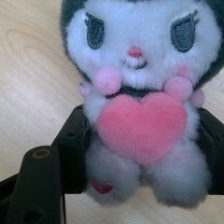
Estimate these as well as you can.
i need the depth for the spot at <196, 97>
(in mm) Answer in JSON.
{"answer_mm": 82}
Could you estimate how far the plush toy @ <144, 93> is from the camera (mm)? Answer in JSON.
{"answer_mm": 71}
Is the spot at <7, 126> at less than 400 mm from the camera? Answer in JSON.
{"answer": true}
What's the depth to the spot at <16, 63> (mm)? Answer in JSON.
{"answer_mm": 179}
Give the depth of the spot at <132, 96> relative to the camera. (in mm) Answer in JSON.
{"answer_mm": 71}
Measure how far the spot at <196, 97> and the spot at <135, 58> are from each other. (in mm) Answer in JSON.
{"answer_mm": 33}
